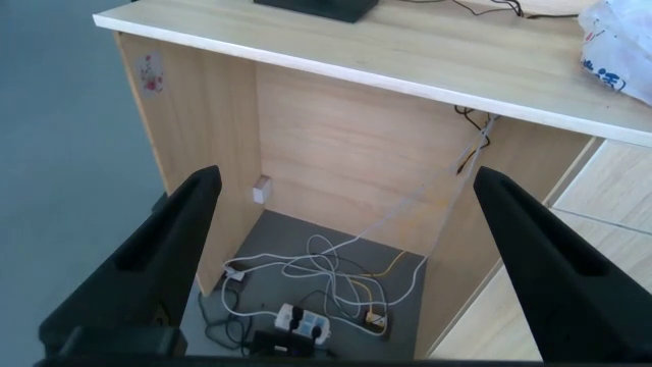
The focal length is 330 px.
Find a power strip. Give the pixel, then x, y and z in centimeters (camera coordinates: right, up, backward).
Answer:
(305, 321), at (-7.4, -44.7, -111.9)

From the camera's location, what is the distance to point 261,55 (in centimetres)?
49.3

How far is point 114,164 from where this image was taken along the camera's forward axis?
166.0cm

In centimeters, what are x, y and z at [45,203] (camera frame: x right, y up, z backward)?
(-125.5, -7.0, -147.7)

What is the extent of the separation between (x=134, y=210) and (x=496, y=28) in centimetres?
150.5

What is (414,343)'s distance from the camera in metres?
1.121

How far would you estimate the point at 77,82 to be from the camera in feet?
6.382

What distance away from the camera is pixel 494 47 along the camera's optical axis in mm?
575

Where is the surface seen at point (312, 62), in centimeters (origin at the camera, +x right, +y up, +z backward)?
(-2.1, 17.7, -47.8)

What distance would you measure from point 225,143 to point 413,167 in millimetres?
590

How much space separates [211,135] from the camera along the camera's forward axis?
0.913 metres

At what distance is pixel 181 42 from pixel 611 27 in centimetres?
63.4

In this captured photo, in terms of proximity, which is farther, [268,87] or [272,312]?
[272,312]

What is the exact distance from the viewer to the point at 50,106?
1.810 meters

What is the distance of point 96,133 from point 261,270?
125.9 cm

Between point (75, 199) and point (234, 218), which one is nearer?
point (234, 218)

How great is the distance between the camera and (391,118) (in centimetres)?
100.1

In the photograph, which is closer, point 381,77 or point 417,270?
point 381,77
